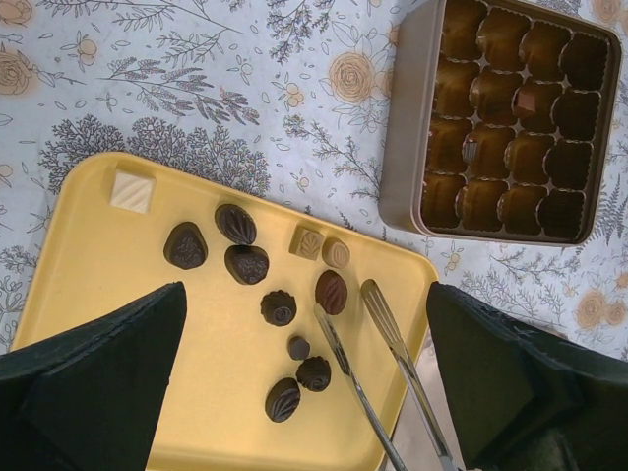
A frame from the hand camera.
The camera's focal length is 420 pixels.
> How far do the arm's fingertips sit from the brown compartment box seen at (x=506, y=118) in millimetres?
The brown compartment box seen at (x=506, y=118) is 279 mm away.
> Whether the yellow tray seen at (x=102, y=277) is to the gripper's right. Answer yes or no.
No.
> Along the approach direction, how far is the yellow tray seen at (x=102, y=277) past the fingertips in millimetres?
Around 89 mm to go.
